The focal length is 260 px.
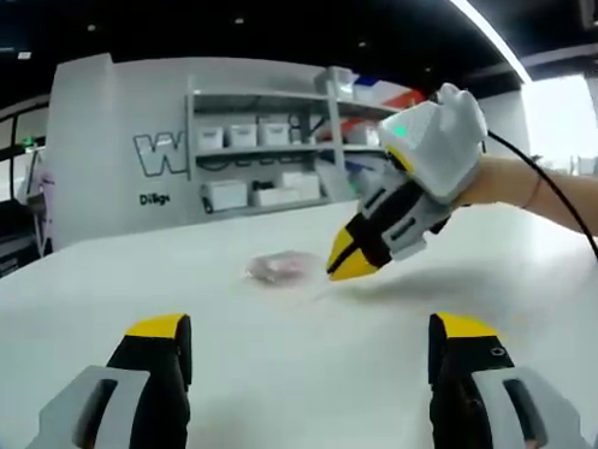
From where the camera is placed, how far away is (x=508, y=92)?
3122 millimetres

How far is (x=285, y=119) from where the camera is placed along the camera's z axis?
3546 mm

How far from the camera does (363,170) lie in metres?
3.552

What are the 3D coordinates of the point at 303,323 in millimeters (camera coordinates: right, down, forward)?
(4, 85, 210)

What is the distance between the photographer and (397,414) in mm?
96

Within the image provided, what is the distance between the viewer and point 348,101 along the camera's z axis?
9.798 feet

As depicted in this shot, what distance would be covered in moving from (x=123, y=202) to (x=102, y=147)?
0.734 meters

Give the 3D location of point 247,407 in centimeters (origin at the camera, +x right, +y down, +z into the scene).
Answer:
(-3.0, 10.3, 11.5)

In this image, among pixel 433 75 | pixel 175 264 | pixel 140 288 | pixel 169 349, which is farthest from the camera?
pixel 433 75

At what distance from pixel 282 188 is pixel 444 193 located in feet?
9.103

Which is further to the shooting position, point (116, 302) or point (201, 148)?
point (201, 148)

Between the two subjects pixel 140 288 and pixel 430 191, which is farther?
pixel 140 288

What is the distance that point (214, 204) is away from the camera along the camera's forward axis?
105.02 inches

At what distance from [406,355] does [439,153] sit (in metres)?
0.143

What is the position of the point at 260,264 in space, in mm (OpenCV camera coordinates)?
(-51, 52, 333)

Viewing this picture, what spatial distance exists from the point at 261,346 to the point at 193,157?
243.9 centimetres

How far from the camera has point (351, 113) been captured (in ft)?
11.085

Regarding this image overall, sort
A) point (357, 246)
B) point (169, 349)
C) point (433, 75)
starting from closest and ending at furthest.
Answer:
1. point (169, 349)
2. point (357, 246)
3. point (433, 75)

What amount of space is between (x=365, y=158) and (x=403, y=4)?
2331 millimetres

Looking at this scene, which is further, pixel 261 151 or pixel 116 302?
pixel 261 151

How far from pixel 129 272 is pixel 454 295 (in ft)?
1.583

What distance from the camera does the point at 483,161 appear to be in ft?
0.627

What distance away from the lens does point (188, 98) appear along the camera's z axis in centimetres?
221.0
